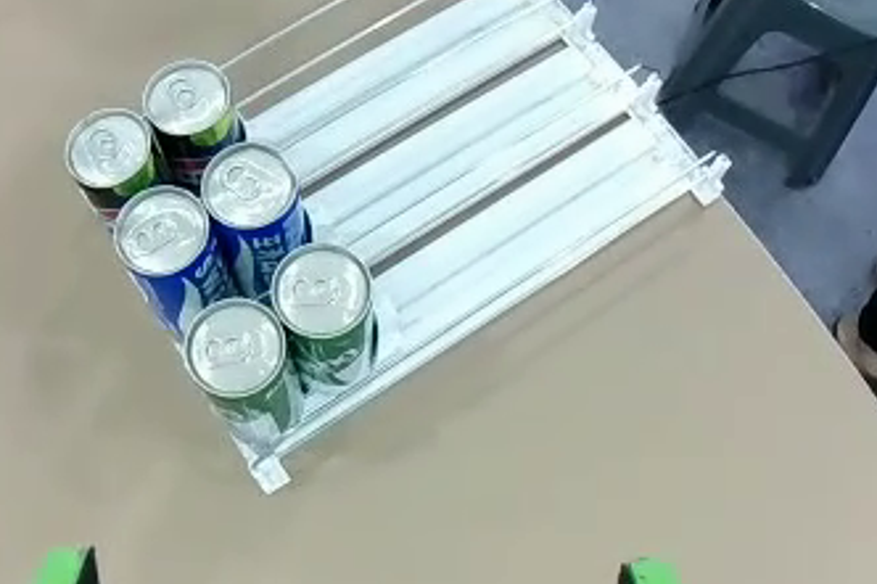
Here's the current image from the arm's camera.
Q: If a banner gradually covered the image from the top down, which of the green can located at (x=323, y=286) or the blue-and-white can located at (x=252, y=196) would be hidden first?
(1) the blue-and-white can (2) the green can
A: (1)
Q: Measuring sideways from the blue-and-white can located at (x=252, y=196), which edge of the frame, right or left, could a ruler reach in the shortest distance?
(1) left (2) right
A: (1)
Q: If air were blown at the blue-and-white can located at (x=252, y=196) from the photo's middle outward, which way would the blue-and-white can located at (x=252, y=196) be pushed, right or left?
(1) left (2) right
A: (1)
